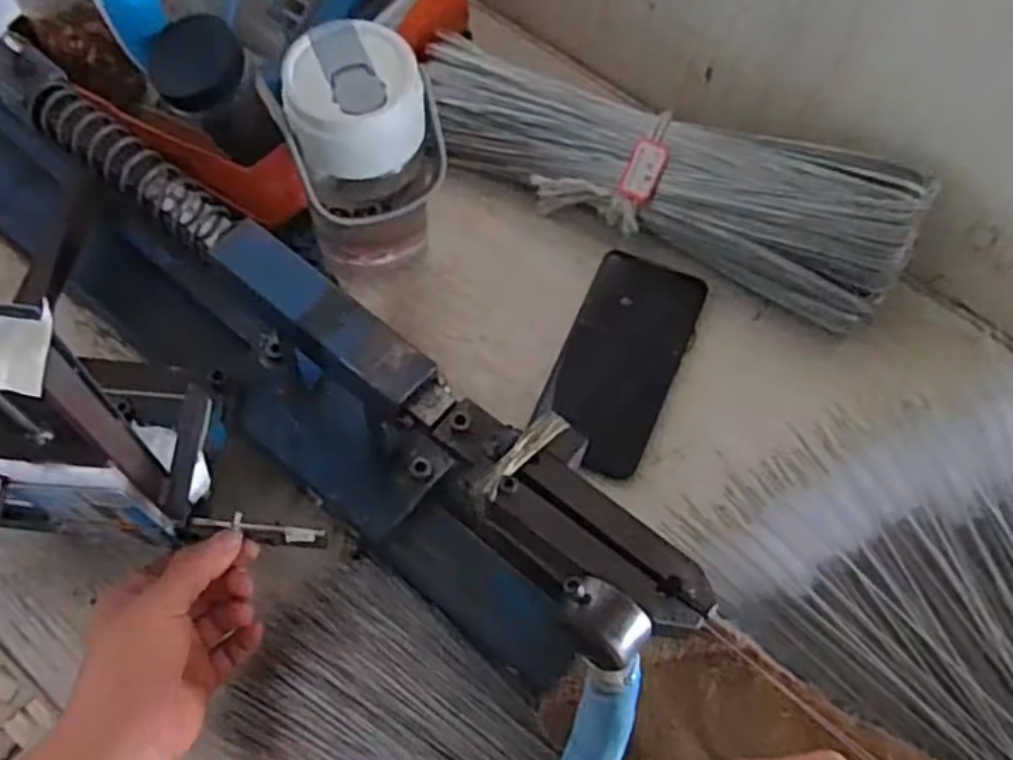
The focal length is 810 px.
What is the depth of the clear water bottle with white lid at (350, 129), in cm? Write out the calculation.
Edges: (324, 23), (408, 262)
Actual span across the view ≈ 16.5 cm
Span in pixels = √((408 - 324)² + (262 - 23)²) = 253 px
Depth = focal length × actual span / span in pixels = 810 × 16.5 / 253 = 52.8 cm
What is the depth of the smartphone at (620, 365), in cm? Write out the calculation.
Edges: (668, 266), (581, 466)
Actual span across the view ≈ 15.2 cm
Span in pixels = √((668 - 581)² + (466 - 266)²) = 218 px
Depth = focal length × actual span / span in pixels = 810 × 15.2 / 218 = 56.5 cm
